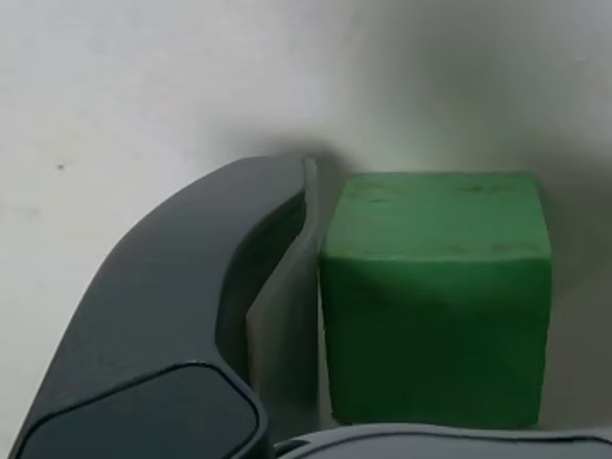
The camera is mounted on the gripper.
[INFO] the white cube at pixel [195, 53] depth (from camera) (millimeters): Not in this picture
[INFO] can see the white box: NO
[INFO] range the spot at pixel [473, 351] to the spot at pixel [454, 336] (millimeters): 5
[INFO] the spot at pixel [40, 69] to the green cube at pixel [435, 296] straight line (millimeters): 102
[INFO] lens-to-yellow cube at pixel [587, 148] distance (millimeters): Not in frame
